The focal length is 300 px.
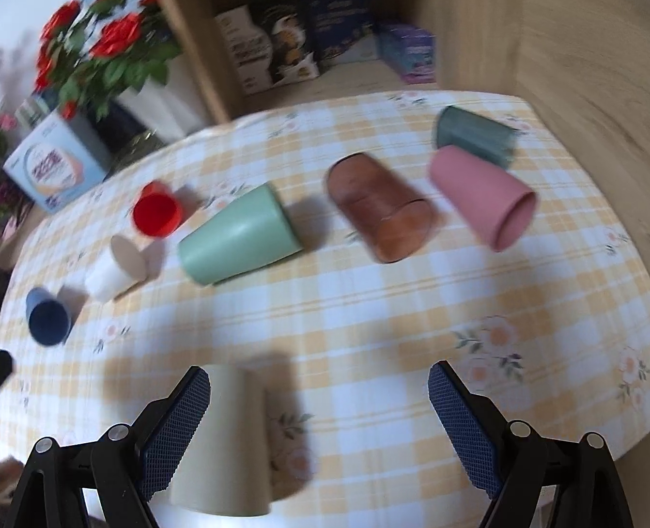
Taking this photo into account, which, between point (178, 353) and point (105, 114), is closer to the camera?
point (178, 353)

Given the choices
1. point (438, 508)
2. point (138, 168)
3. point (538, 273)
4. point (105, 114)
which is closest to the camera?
point (438, 508)

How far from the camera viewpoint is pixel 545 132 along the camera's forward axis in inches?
14.22

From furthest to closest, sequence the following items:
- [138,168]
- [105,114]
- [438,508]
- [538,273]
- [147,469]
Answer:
[138,168] > [105,114] > [538,273] > [438,508] > [147,469]

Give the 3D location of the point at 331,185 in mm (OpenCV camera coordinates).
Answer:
(6, -74, 276)

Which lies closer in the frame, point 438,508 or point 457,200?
point 438,508

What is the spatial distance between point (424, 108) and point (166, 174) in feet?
1.409

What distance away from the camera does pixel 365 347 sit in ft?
0.767

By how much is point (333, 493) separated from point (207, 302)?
21.2 centimetres

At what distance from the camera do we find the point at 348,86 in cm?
54.3

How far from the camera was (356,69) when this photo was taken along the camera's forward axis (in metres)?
0.591

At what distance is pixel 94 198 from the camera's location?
47.5 centimetres

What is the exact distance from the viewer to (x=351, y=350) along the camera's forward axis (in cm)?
23.4

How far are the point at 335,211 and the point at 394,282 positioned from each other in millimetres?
105

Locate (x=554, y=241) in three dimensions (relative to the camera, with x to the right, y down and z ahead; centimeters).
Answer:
(25.0, -3.1, 25.5)

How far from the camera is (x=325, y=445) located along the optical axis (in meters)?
0.195

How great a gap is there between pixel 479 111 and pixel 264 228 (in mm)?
407

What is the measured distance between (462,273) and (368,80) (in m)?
0.501

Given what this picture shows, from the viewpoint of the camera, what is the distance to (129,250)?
302 mm

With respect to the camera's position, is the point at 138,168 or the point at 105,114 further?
the point at 138,168

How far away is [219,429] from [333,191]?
0.220 m

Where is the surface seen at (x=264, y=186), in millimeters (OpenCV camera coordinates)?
(-52, -68, 252)

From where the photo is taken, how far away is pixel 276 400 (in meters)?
0.220
